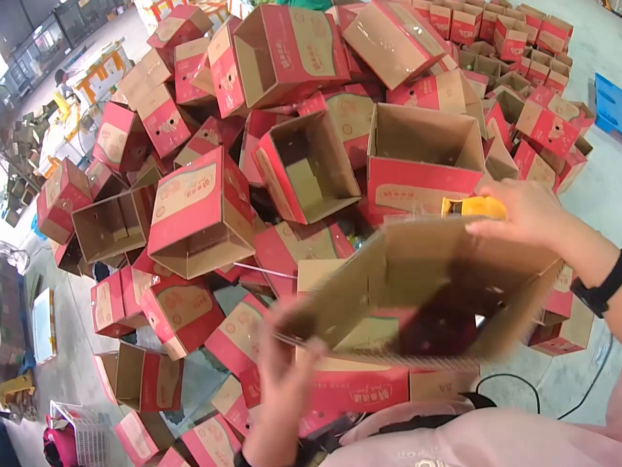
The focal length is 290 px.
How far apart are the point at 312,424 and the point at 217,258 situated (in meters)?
0.567

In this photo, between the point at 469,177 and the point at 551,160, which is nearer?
the point at 469,177

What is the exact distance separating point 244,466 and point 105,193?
1.684 meters

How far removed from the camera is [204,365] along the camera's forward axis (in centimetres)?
117.7

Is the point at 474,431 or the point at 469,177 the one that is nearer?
the point at 474,431

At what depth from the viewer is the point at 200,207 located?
719 mm

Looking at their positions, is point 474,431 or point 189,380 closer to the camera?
point 474,431

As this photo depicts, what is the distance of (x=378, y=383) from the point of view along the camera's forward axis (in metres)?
0.576

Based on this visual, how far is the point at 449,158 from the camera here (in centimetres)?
79.5

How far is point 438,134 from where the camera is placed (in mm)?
704

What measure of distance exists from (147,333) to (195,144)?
966 mm

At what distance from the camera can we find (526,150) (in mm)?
1038

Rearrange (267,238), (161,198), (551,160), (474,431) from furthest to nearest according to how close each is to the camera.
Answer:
1. (551,160)
2. (267,238)
3. (161,198)
4. (474,431)

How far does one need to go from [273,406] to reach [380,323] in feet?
1.366

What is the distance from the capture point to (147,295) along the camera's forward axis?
3.291ft

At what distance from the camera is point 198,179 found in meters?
0.778

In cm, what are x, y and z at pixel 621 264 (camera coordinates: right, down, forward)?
(32.7, 3.8, 17.9)

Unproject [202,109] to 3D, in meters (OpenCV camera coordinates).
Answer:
(-0.515, -0.551, 1.196)

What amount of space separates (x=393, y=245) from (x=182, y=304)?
927 mm

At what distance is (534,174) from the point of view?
3.356 ft

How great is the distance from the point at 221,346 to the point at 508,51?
257.8cm

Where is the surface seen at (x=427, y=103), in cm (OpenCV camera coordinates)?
(35.7, -41.8, 81.6)

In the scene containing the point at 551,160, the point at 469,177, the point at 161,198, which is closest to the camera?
the point at 469,177
